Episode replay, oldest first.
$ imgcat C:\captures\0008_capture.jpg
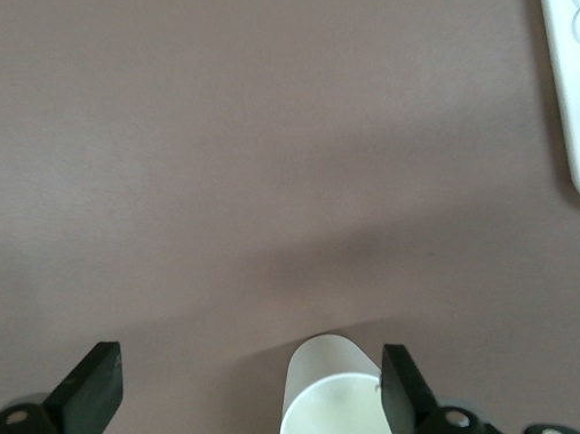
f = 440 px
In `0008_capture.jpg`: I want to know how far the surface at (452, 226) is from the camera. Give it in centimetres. ~32.5 cm
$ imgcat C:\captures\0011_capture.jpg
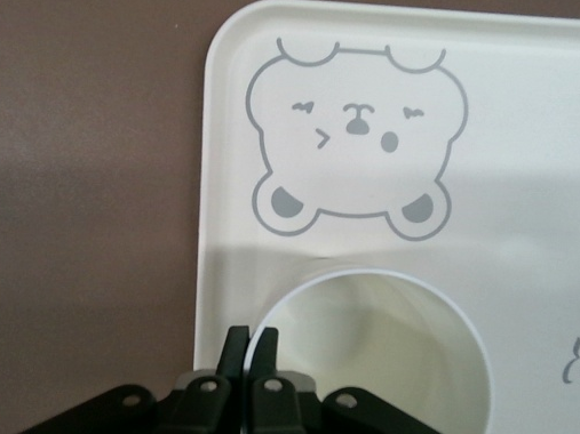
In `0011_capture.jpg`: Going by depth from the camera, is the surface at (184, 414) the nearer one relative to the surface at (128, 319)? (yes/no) yes
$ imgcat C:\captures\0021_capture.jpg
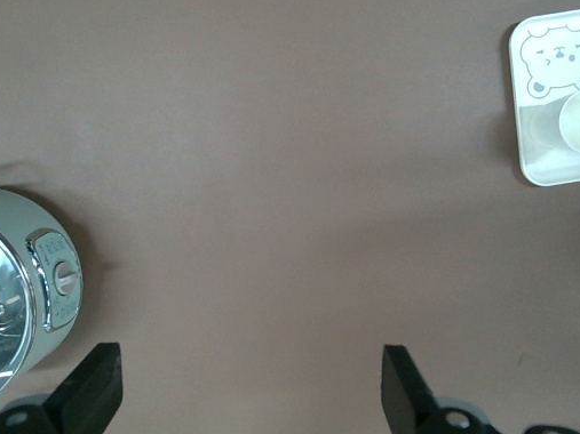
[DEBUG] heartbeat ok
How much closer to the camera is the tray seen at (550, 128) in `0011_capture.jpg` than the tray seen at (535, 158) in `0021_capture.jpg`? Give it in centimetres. 38.4 cm
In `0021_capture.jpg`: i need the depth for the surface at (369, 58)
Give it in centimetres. ~57.9 cm
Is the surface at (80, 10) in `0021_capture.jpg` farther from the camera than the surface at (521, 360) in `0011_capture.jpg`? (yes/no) yes
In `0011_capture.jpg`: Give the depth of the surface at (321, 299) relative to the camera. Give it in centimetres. ~21.1 cm
